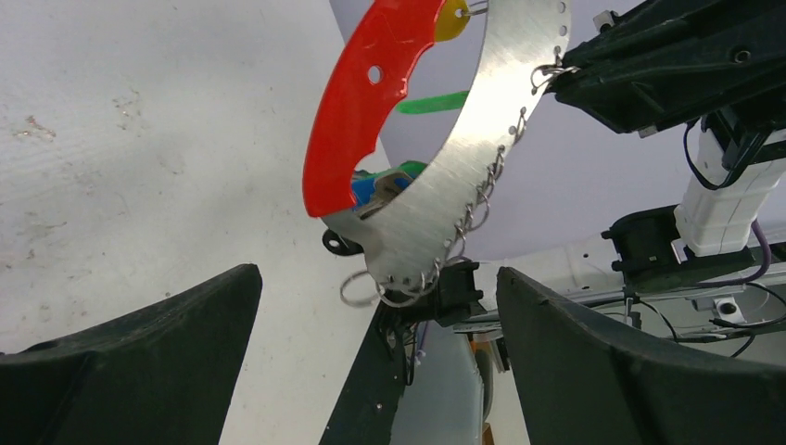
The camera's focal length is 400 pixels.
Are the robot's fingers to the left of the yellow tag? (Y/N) Y
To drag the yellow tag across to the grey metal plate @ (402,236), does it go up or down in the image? Down
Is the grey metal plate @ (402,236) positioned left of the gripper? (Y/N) N
